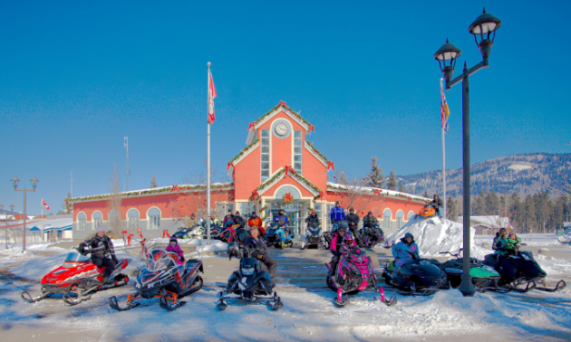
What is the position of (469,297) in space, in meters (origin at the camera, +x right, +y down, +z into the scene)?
(3.73, 2.57, 7.69)

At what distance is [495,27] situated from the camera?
307 inches

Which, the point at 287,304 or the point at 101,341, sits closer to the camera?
the point at 101,341

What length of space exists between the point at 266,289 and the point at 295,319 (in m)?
1.25

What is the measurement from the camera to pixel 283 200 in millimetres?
24266

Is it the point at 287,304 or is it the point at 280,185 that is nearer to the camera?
the point at 287,304

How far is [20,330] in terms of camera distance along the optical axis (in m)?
6.91

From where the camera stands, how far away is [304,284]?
422 inches

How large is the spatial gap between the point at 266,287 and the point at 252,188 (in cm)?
1779

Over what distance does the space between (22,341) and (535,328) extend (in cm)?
873

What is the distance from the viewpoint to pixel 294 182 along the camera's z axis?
80.0 ft

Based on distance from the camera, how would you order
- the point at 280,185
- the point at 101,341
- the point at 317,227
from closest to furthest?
the point at 101,341 < the point at 317,227 < the point at 280,185

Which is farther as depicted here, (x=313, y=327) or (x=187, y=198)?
(x=187, y=198)

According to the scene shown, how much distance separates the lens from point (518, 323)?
685 centimetres

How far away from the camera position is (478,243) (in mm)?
24422

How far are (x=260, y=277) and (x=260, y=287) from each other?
0.26m

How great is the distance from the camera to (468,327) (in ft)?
22.0

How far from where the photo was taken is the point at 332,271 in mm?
9531

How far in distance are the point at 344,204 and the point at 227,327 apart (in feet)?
71.1

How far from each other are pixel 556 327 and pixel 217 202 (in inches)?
826

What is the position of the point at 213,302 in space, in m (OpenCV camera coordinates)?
(-1.61, 2.95, 8.47)

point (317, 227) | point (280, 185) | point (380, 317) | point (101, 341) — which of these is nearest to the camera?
point (101, 341)

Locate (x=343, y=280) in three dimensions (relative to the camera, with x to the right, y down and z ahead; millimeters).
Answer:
(1361, 2543, 8820)
